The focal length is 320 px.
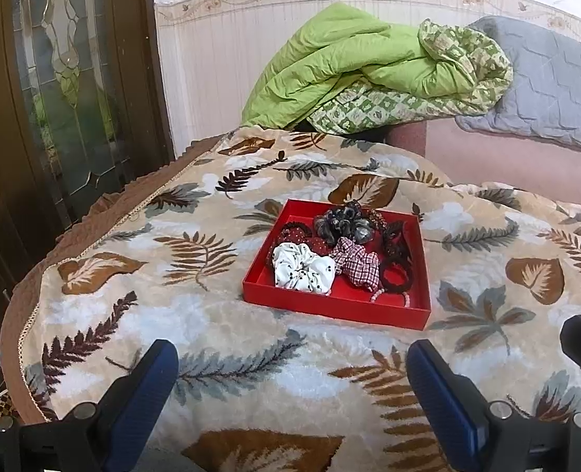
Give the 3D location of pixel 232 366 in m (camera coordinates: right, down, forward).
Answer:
(-0.063, 0.140, 0.322)

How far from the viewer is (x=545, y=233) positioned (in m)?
0.533

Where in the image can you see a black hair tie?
(396,281)

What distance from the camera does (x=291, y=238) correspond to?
1.603 ft

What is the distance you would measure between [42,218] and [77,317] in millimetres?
591

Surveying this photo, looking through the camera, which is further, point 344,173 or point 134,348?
point 344,173

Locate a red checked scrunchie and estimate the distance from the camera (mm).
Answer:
(356, 263), 429 mm

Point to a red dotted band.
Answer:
(296, 236)

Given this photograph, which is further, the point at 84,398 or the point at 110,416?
the point at 84,398

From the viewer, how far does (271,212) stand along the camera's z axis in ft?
2.012

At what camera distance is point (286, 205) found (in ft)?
1.913

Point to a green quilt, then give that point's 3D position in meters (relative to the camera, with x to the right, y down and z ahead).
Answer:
[364, 67], at (0.196, -0.454, 0.764)

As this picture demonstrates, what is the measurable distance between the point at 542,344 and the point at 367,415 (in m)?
0.264

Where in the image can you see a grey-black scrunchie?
(343, 221)

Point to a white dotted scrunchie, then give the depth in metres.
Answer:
(302, 271), 0.396 metres

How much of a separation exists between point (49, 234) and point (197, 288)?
2.336ft

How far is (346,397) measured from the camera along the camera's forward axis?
0.965 ft

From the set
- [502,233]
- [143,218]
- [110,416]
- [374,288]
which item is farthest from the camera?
[143,218]

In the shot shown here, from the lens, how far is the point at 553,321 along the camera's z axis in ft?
1.164

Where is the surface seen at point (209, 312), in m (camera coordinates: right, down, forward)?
(-0.101, 0.094, 0.384)

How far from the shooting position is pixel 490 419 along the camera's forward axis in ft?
0.202

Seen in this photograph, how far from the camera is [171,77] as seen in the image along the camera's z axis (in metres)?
1.125

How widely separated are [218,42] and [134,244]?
904mm
